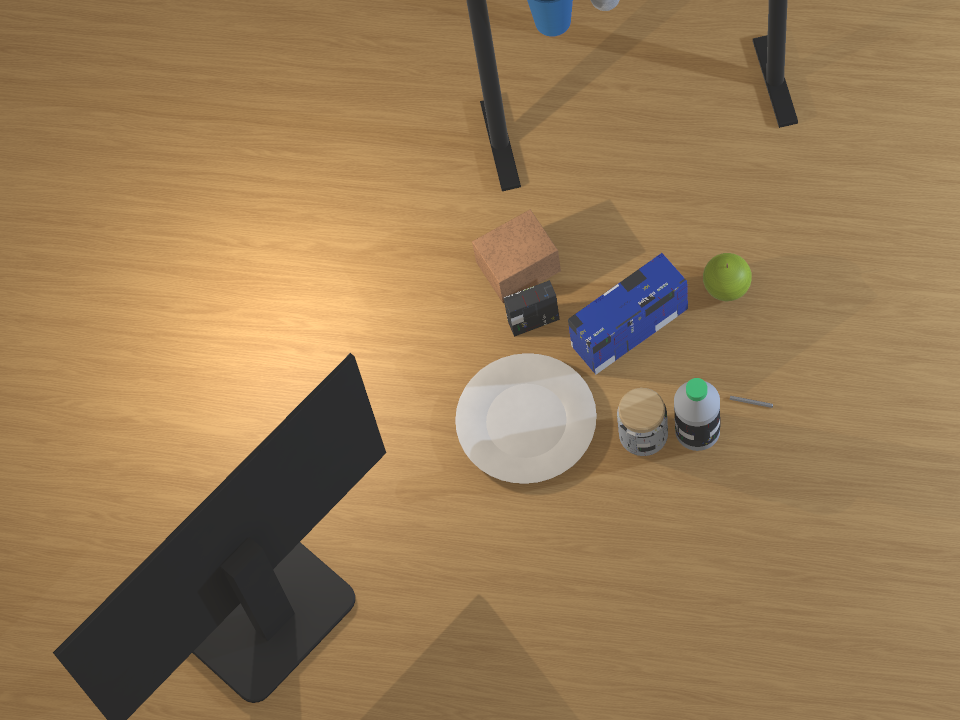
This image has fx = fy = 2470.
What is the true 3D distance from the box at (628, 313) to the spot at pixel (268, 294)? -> It comes to 0.56m.
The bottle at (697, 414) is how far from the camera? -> I'd say 3.46m.
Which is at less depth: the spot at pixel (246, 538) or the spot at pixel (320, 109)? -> The closer one is the spot at pixel (246, 538).
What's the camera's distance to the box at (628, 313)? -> The camera is 3.56m from the box at (628, 313).
